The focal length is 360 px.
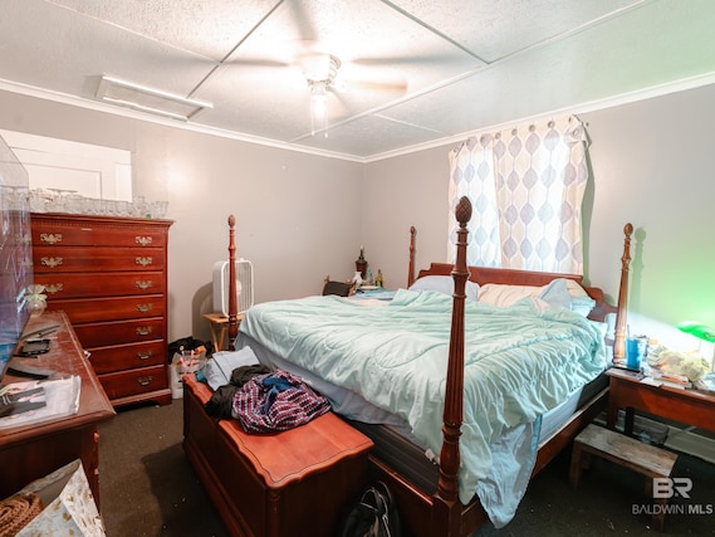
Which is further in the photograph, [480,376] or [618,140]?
[618,140]

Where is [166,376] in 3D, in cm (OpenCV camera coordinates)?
(-159, 89, 290)

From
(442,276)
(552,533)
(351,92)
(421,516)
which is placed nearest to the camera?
(421,516)

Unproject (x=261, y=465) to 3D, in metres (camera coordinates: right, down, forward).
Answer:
(-0.37, 0.76, 1.37)

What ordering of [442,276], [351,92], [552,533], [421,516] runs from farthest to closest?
[442,276]
[351,92]
[552,533]
[421,516]

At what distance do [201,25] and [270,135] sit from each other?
196 cm

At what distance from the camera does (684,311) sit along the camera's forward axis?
2522 millimetres

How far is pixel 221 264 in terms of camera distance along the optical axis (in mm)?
3308

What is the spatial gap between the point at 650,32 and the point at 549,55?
17.4 inches

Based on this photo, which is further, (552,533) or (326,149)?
(326,149)

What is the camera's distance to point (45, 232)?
7.66 feet

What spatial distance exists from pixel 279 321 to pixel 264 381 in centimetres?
53

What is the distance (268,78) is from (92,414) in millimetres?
2202

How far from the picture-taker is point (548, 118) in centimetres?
307

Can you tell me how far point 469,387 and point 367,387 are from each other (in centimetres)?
45

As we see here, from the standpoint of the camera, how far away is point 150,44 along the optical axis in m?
1.96

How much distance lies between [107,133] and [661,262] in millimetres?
4375

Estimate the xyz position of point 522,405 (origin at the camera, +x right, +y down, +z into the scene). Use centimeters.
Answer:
(70, 59, 158)

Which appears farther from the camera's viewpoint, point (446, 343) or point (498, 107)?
point (498, 107)

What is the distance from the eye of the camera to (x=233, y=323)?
2719 mm

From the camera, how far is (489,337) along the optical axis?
2057 millimetres

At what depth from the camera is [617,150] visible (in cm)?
278

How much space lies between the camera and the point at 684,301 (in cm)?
252
